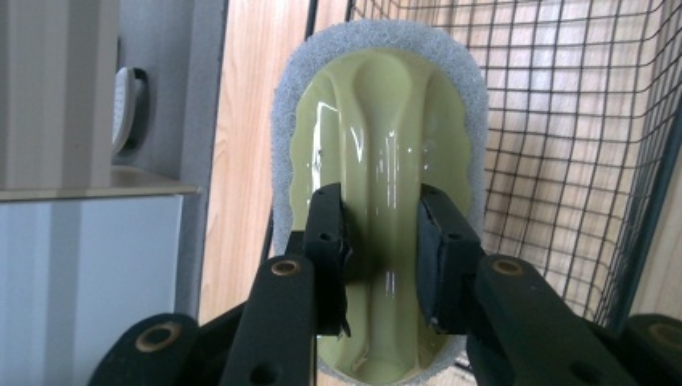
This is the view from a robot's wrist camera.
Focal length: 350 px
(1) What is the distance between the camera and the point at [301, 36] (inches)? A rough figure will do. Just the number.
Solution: 12
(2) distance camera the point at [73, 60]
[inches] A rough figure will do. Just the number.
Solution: 41
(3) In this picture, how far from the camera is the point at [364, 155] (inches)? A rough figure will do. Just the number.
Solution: 4
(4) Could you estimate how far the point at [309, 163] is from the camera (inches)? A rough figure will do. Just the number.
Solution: 4
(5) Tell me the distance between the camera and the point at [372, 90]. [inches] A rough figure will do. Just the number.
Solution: 4
